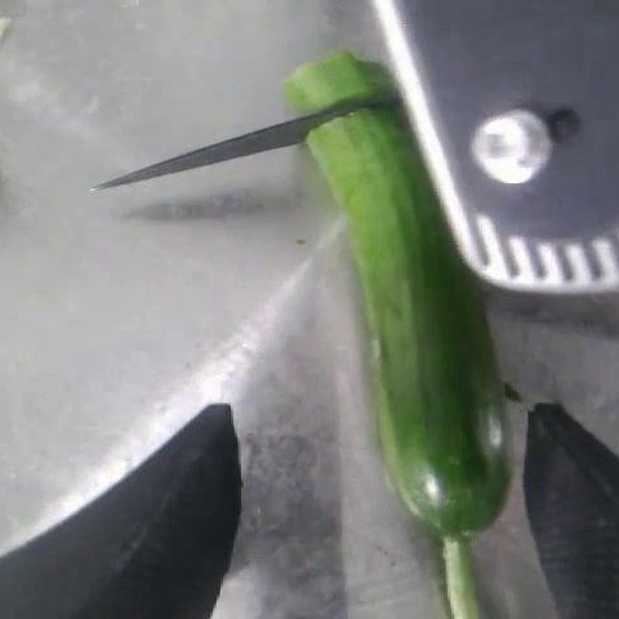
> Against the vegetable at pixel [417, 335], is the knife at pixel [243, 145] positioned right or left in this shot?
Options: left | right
left
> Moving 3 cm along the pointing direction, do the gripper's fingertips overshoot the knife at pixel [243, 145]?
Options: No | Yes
No
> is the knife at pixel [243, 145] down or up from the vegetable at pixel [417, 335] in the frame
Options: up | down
up
